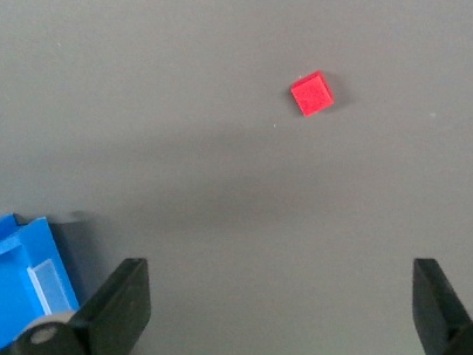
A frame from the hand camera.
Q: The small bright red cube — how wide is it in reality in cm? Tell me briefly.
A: Somewhere near 4 centimetres.
